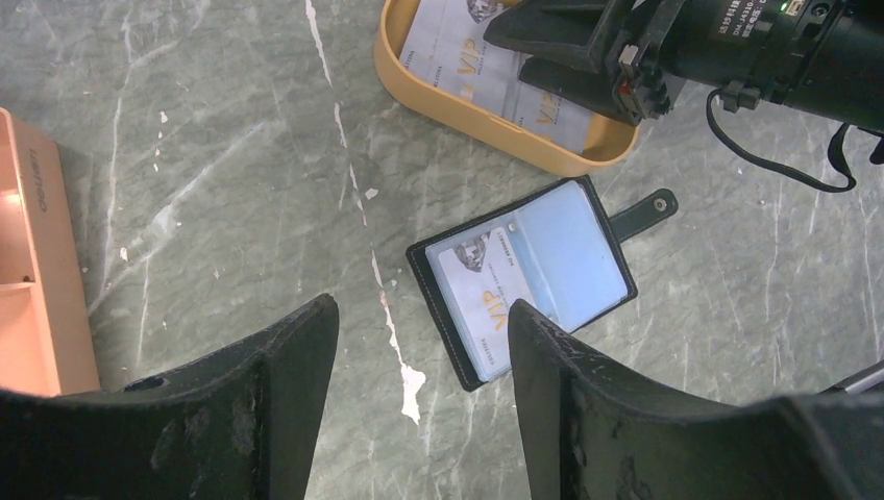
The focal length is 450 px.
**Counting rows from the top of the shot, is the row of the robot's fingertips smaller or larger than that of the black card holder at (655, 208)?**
Larger

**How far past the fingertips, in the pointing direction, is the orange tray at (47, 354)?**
Approx. 8 mm

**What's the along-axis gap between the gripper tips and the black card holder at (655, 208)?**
Approx. 179 mm

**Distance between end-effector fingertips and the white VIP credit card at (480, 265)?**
Approx. 155 mm

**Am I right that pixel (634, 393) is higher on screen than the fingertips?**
No

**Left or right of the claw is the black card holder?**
Right

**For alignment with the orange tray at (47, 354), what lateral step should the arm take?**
171 mm to the left

